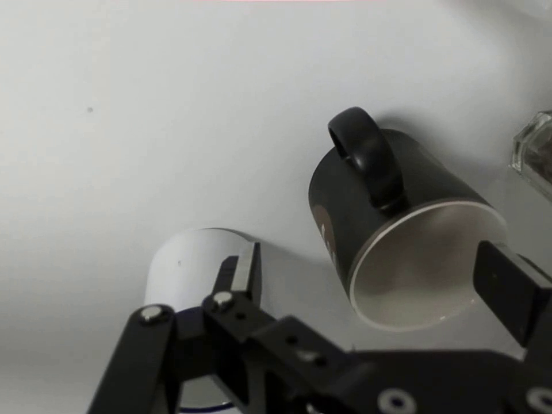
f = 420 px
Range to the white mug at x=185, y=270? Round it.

25 centimetres

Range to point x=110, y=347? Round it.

32 centimetres

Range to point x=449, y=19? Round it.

23 centimetres

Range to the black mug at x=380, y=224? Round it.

19 centimetres

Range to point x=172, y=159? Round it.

25 centimetres

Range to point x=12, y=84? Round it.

21 centimetres

